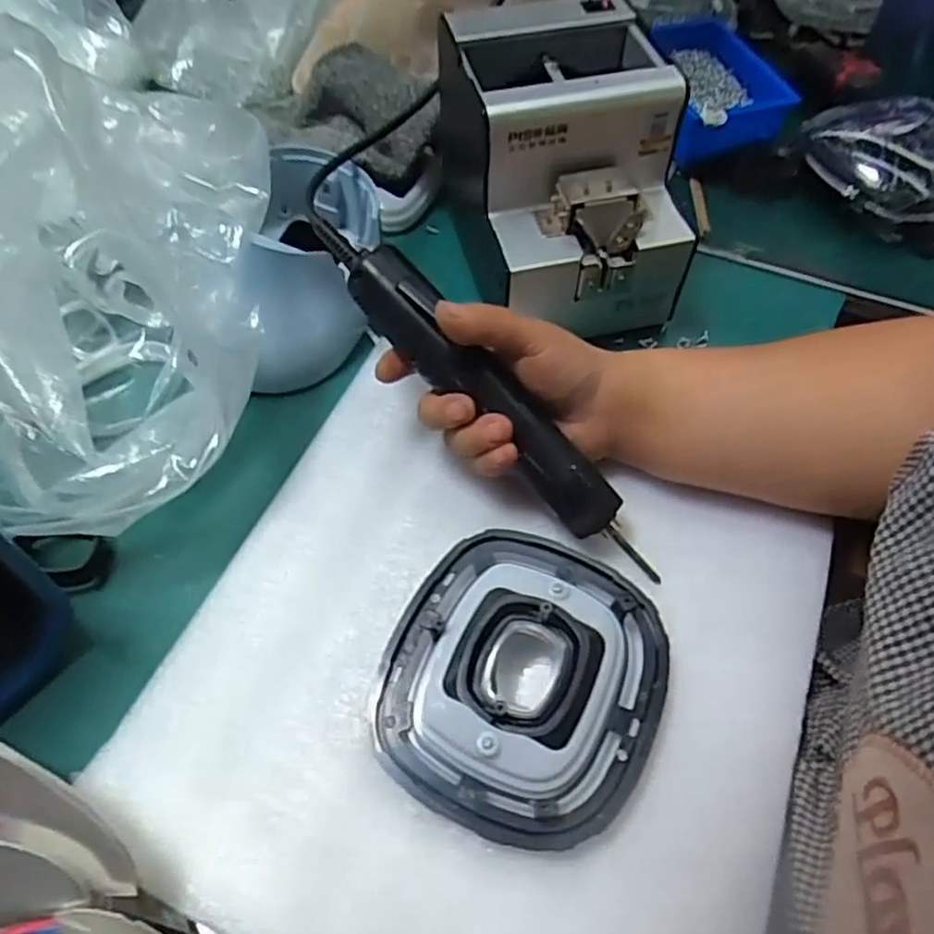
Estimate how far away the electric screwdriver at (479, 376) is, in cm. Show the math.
Opposite edges: (308, 216), (660, 578)
Real size across the view: about 27.8 cm
Apparent size = sqrt((660 - 308)^2 + (578 - 216)^2) = 505 px
Focal length: about 670 px
Distance = focal length * real size / apparent size = 670 * 27.8 / 505 = 36.9 cm
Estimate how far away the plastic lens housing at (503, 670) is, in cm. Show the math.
Opposite edges: (589, 557), (456, 823)
Real size across the view: about 14.6 cm
Apparent size = sqrt((589 - 456)^2 + (823 - 557)^2) = 297 px
Distance = focal length * real size / apparent size = 670 * 14.6 / 297 = 32.9 cm
